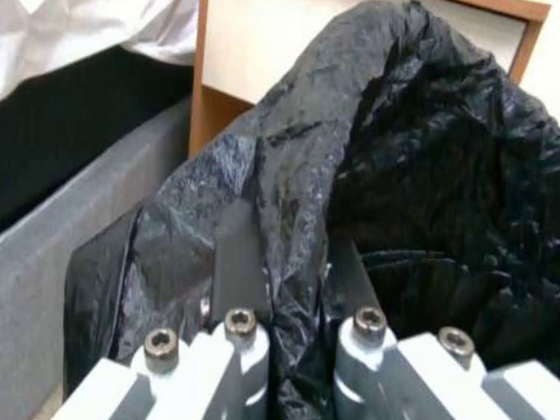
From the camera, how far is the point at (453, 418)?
Roughly 6.9 cm.

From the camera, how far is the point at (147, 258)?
Roughly 14.1 cm.

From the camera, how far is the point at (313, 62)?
Roughly 14.3 cm.

